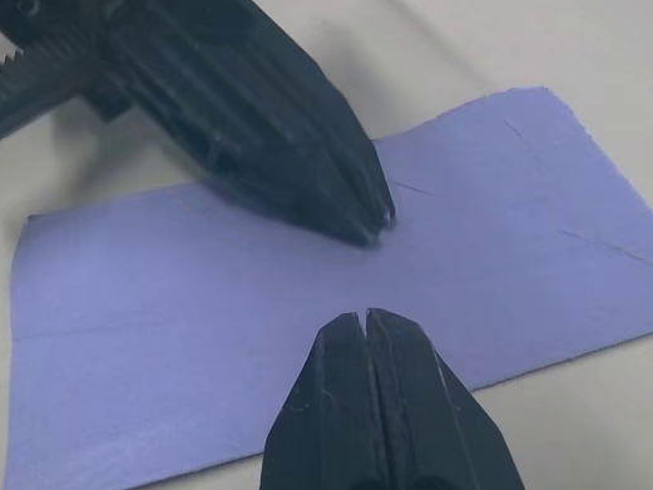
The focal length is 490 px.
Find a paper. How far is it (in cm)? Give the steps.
Position in the image: (171, 308)
Edge pixels: (12, 372), (638, 196)
Size in pixels = sqrt((638 - 12)^2 + (372 - 196)^2) = 650 px
True size: about 14.7 cm
Distance from the camera = focal length * true size / size in pixels = 490 * 14.7 / 650 = 11.1 cm
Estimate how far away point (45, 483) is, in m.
0.088
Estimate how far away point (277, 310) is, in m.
0.104
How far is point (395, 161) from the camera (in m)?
0.127
